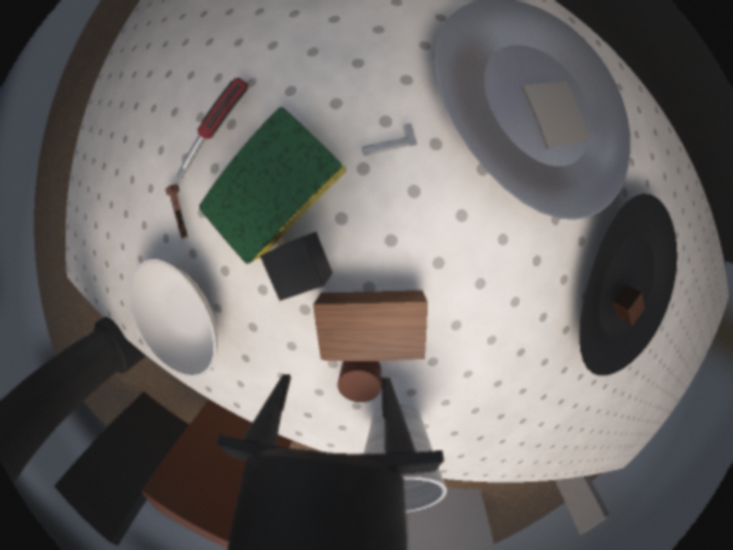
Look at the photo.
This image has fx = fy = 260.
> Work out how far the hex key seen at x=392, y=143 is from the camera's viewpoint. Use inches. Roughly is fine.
6 in
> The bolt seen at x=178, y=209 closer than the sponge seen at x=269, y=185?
No
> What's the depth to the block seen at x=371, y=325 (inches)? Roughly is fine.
7 in
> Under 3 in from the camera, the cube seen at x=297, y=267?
No
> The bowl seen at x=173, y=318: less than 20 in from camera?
Yes
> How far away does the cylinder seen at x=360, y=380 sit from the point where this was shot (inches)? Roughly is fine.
8 in
